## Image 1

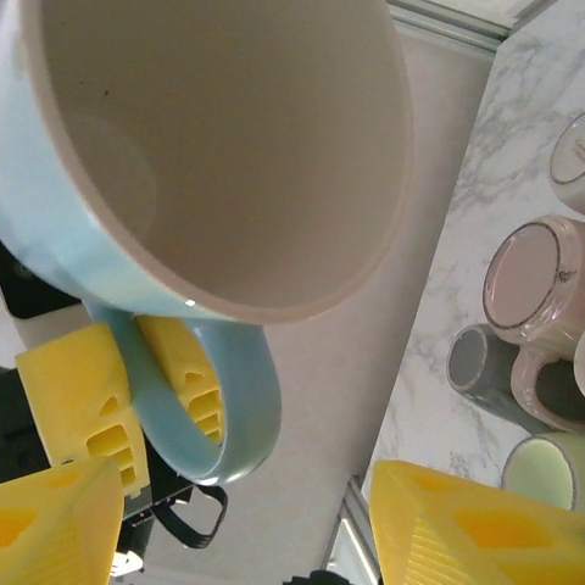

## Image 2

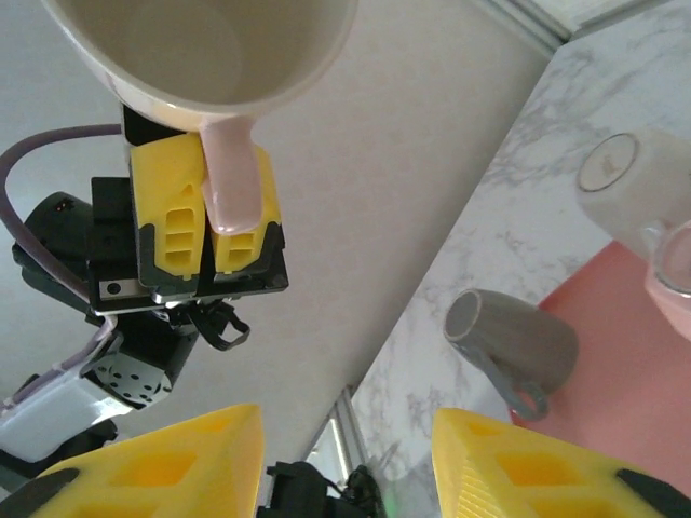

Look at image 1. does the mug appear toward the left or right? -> right
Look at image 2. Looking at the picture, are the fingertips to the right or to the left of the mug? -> left
